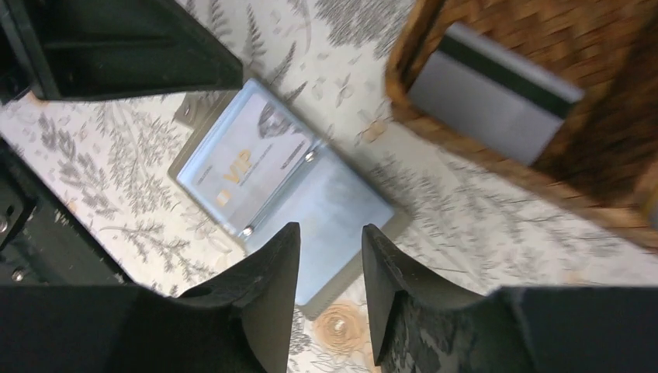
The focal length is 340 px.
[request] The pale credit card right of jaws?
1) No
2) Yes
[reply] 1)
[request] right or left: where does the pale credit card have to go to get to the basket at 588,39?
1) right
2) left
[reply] 1)
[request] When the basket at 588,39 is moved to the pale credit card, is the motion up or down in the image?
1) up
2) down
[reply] 2)
